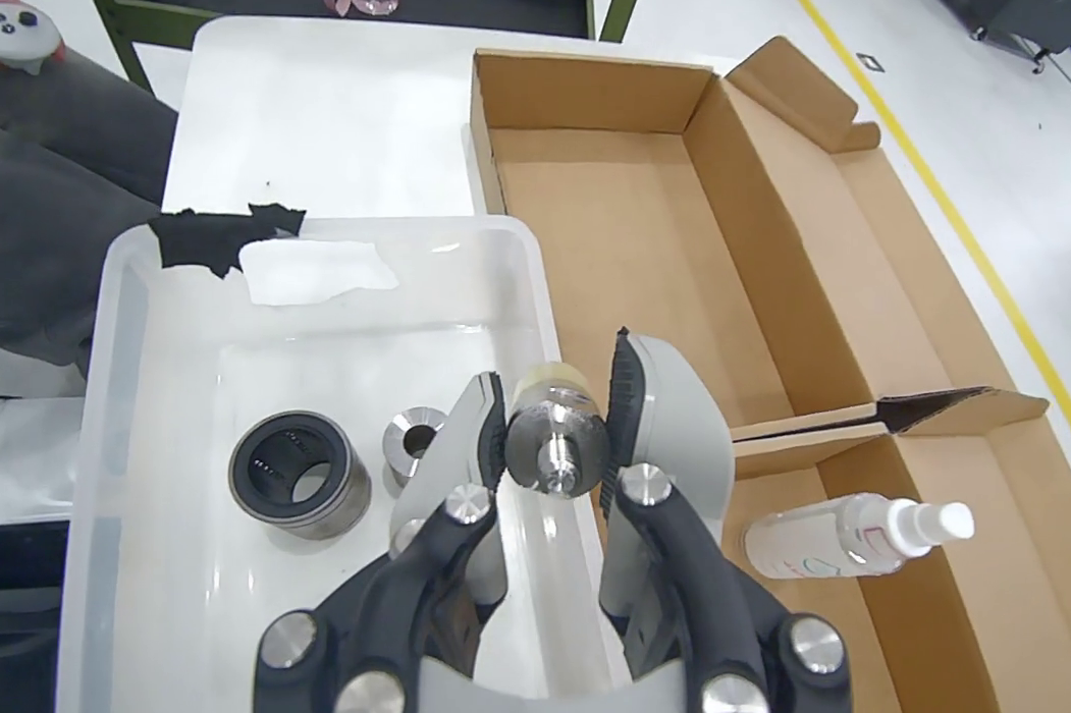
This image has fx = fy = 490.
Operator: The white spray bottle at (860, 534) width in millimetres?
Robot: 40 mm
